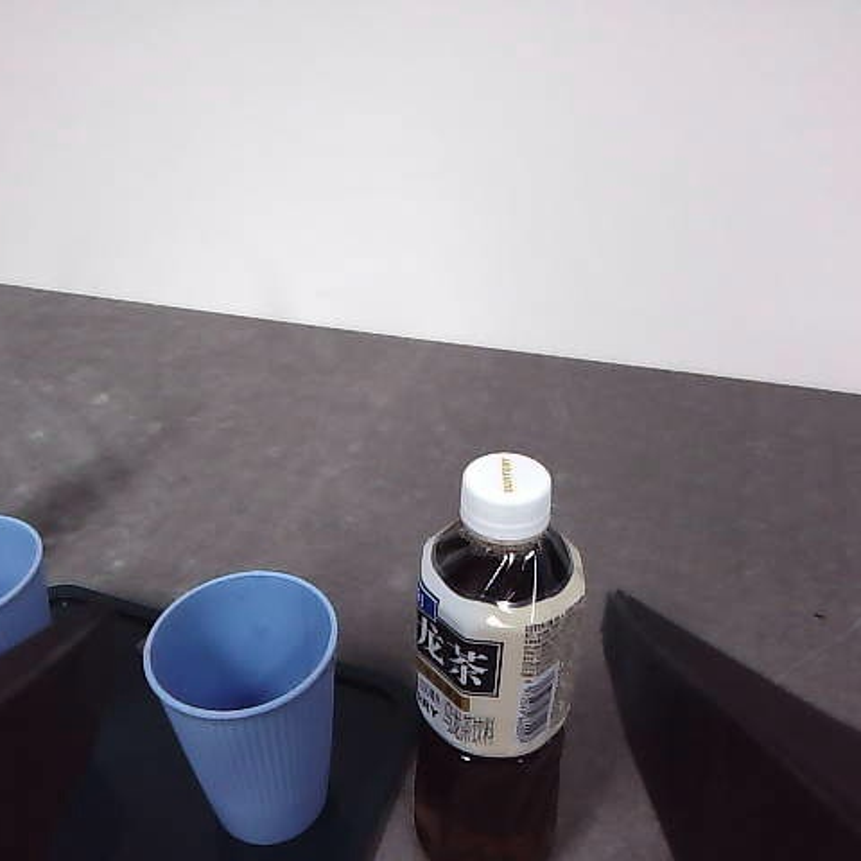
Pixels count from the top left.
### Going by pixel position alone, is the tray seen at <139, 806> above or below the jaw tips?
The tray seen at <139, 806> appears below the jaw tips in the photo.

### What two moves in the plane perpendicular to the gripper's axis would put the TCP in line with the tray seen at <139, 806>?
Just 10.8 cm left and 24.6 cm down.

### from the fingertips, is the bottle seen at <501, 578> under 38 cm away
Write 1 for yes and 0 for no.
1

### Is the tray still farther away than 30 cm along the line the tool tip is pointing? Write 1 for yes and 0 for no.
0

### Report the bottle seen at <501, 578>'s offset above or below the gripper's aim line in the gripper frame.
It's 7.6 cm down in the gripper's frame.

